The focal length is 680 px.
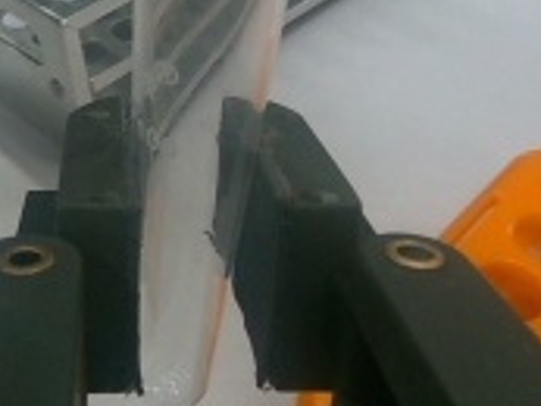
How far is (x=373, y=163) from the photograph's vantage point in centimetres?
28.6

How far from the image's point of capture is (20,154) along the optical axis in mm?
285

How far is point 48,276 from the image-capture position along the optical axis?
2.67 inches

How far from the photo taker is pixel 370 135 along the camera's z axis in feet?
0.97

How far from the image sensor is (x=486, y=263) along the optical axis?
189 mm

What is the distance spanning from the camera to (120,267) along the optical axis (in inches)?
3.03

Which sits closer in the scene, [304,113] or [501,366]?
[501,366]

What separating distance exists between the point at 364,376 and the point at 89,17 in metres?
0.19

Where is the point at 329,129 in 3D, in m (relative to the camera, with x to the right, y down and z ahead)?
(0.024, -0.032, 0.298)

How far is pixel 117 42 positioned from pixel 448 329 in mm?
226

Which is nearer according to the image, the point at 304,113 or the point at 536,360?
the point at 536,360

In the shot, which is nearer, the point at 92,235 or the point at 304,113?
the point at 92,235

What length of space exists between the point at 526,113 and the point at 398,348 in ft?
0.86

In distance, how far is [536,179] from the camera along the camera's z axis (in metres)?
0.21

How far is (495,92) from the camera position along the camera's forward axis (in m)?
0.32

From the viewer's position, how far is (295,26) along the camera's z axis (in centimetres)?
35.1

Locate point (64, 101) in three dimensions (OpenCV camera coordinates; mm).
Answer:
(-82, -40, 260)

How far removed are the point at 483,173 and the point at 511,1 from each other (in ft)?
0.43

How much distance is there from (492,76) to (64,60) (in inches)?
7.59

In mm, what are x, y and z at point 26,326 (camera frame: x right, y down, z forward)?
(-22, 11, 60)

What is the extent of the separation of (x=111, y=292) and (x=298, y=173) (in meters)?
0.03
